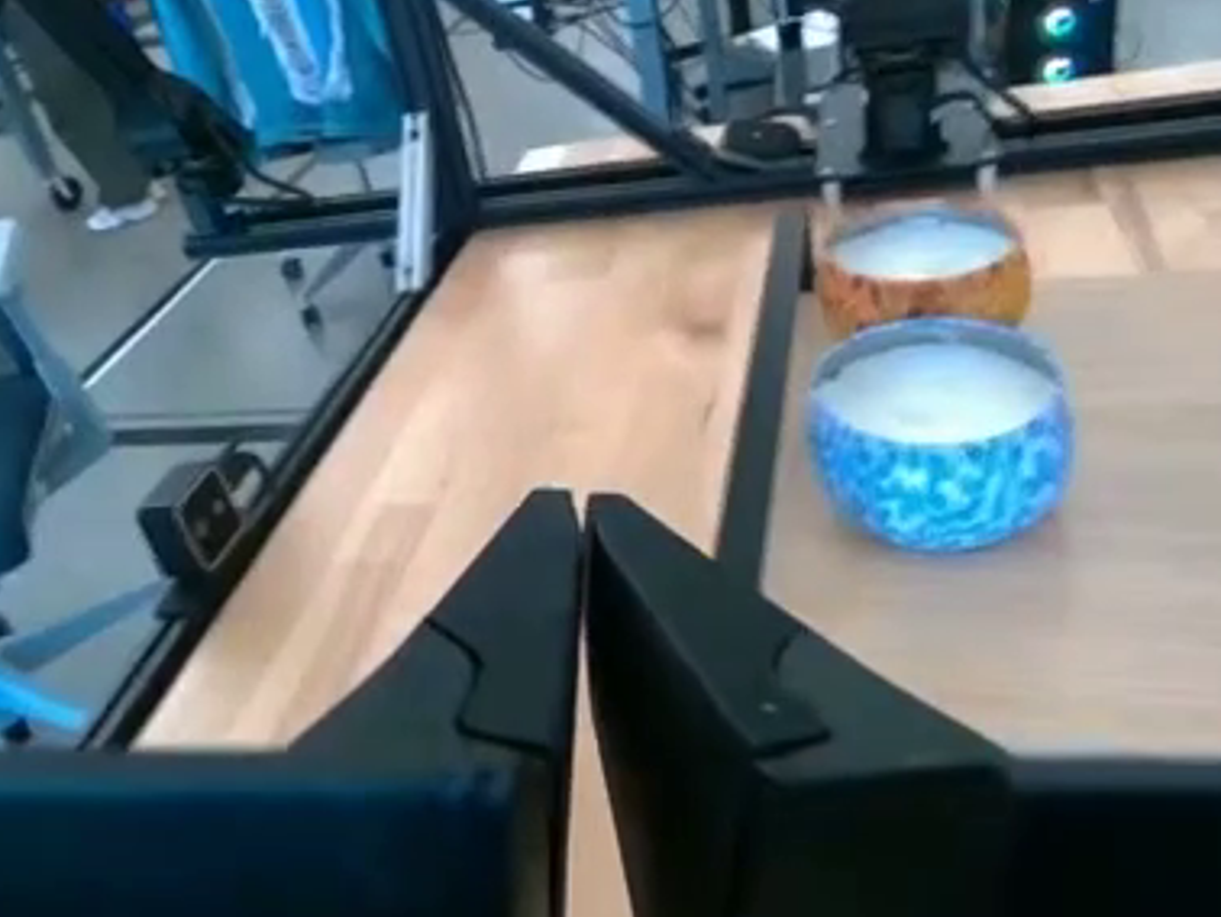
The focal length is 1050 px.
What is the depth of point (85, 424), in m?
1.544
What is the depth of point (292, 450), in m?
0.653
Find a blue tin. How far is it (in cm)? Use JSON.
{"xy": [941, 495], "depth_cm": 23.8}
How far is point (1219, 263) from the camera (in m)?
0.597
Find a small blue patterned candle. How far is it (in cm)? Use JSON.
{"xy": [941, 427], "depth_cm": 24.8}
